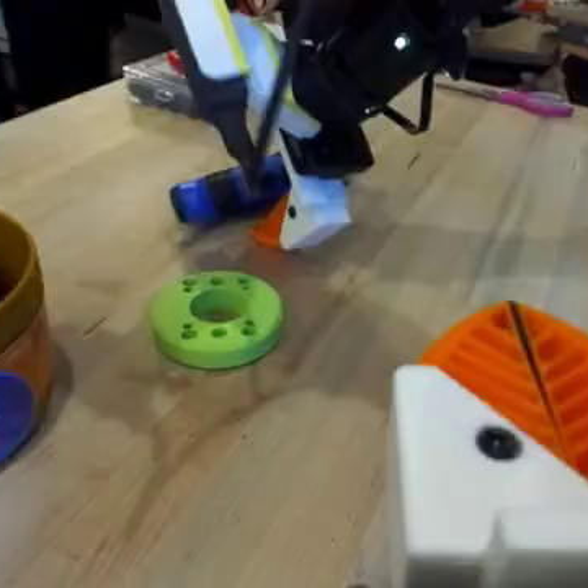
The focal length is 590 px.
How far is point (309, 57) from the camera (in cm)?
37.7
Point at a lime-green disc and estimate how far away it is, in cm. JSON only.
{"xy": [216, 311], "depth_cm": 42.6}
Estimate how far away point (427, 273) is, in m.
0.503
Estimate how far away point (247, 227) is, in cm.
53.1
